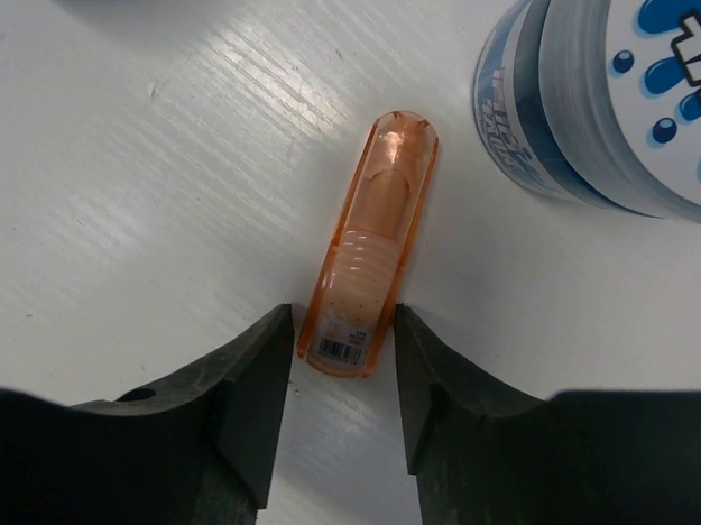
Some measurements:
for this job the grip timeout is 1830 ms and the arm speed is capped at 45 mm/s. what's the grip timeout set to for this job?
the grip timeout is 1830 ms.
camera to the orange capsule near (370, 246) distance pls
Approximately 0.135 m
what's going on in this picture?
two dark gripper jaws are reaching toward a see-through orange object with a barcode label on a pale surface, with part of a round blue and white container at the upper right.
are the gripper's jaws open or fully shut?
open
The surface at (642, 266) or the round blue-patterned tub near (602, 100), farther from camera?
The surface at (642, 266)
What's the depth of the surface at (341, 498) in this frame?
Approximately 0.167 m
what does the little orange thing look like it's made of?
it looks like it's made of see-through plastic.
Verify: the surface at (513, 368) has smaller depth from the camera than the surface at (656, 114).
No
